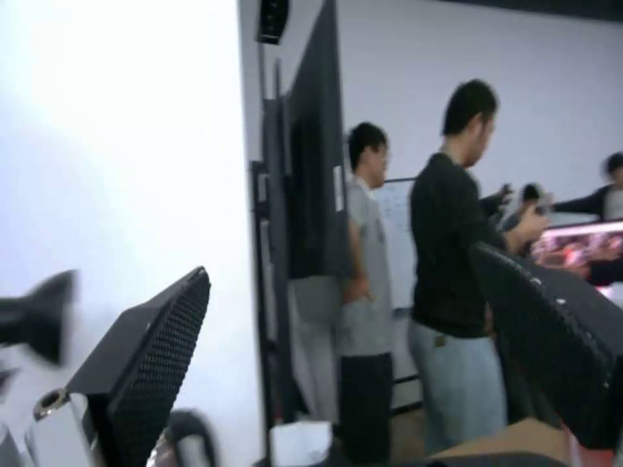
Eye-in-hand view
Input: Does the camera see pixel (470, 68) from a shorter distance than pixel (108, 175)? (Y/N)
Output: N
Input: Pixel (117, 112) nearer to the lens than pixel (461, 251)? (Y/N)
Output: Y
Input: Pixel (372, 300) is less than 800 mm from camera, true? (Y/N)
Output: N
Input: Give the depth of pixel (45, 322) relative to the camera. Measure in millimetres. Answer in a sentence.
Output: Its depth is about 428 mm.
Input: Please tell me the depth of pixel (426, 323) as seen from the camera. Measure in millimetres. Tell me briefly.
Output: Maybe 1309 mm.
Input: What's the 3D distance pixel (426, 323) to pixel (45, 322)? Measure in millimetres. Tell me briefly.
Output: Roughly 1226 mm in a straight line.
